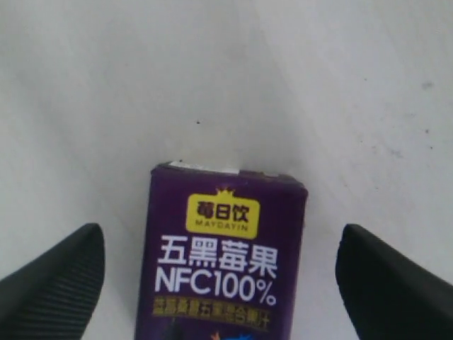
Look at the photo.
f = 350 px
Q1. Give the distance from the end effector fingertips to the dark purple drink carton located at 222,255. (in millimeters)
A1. 12mm

